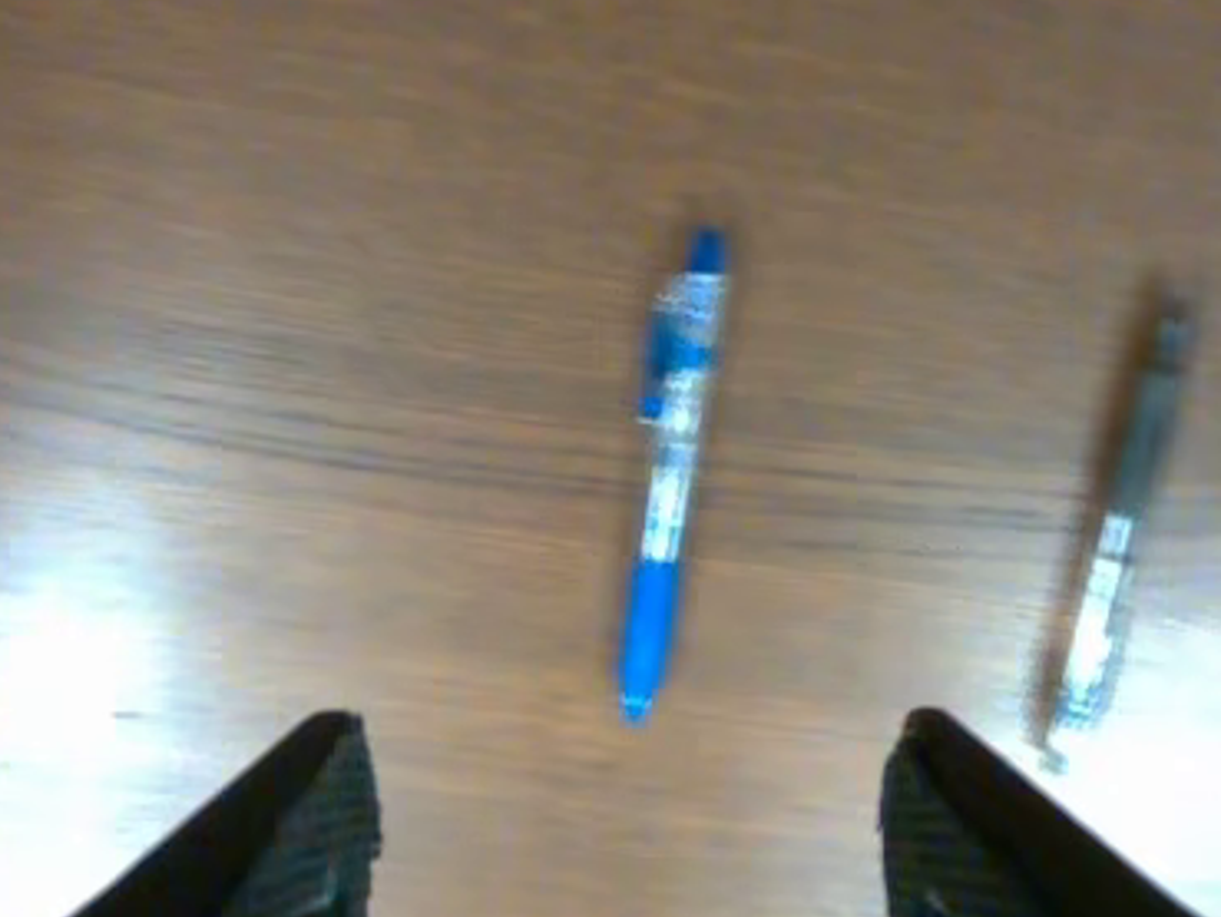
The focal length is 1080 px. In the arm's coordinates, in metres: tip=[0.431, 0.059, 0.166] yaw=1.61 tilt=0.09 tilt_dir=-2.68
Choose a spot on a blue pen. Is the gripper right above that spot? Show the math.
Blue pen: pixel (693, 299)
Going straight down, the gripper lands at: (671, 255)
Error right in the picture ≈ 0.005 m
Error up in the picture ≈ -0.010 m
Picture right, in the arm's axes = (cos(yaw), sin(yaw)) = (cos(1.61), sin(1.61)) = (-0.039, 0.999)
Picture up, in the arm's axes = (-sin(yaw), cos(yaw)) = (-0.999, -0.039)
Move = error right × picture right + error up × picture up = 0.005 × (-0.039, 0.999) + (-0.010) × (-0.999, -0.039) = (0.010, 0.005) m
New position = tip + move = (0.431, 0.059) + (0.010, 0.005) = (0.441, 0.064) m
Distance to move = √(0.010² + 0.005²) = 0.011 m
Lined up (within 0.02 m)? 0.011 < 0.02, so yes
